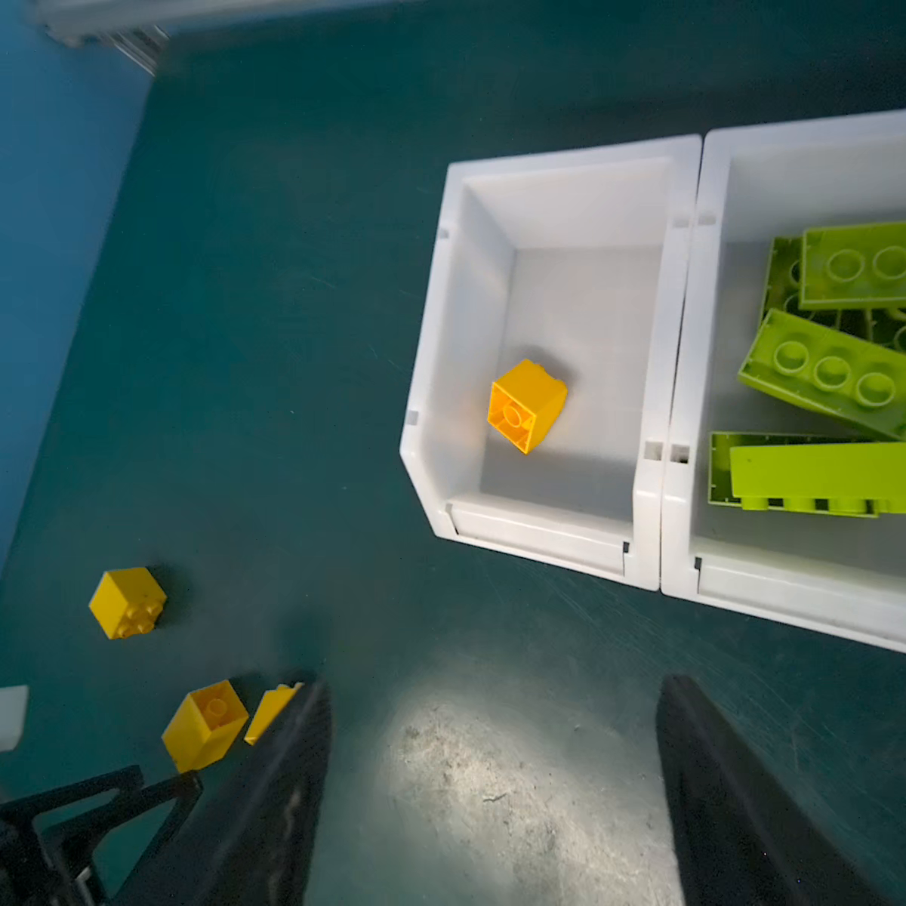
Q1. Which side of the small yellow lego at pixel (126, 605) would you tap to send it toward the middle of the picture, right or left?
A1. left

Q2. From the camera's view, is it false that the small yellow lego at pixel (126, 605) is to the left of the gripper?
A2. no

